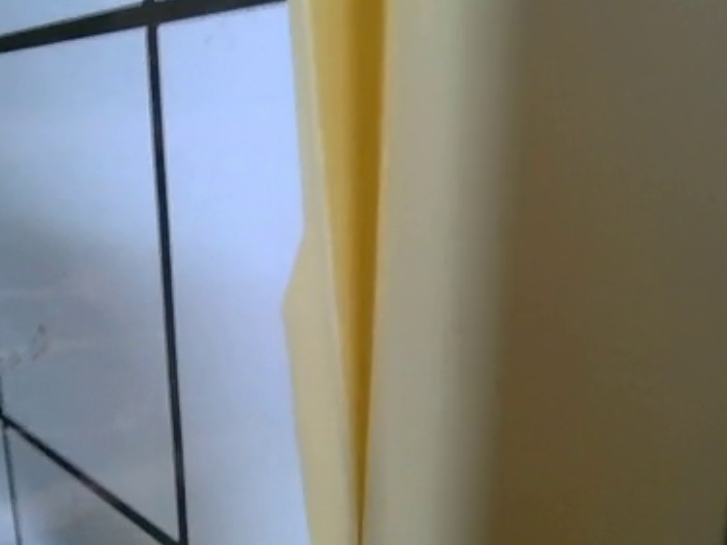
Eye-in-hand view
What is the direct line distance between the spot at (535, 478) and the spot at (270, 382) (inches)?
1.9 inches
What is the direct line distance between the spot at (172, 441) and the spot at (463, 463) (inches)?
2.8 inches
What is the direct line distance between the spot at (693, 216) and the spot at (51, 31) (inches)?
5.3 inches
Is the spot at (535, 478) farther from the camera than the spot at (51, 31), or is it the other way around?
The spot at (51, 31)
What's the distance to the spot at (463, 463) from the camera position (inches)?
3.6 inches
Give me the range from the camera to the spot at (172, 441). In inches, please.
5.6 inches
